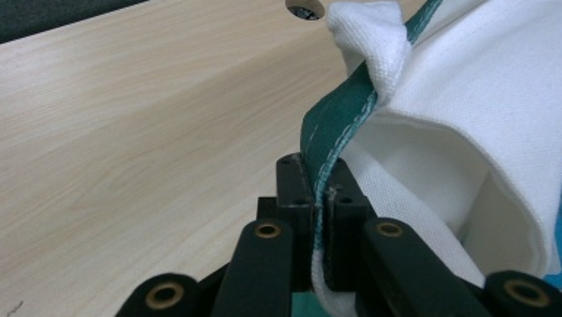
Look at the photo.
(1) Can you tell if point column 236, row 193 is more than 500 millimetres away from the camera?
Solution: nope
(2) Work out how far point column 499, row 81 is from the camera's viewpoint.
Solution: 119 millimetres
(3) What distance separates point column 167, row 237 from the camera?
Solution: 221 millimetres
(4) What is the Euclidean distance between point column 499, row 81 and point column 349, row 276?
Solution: 97 millimetres
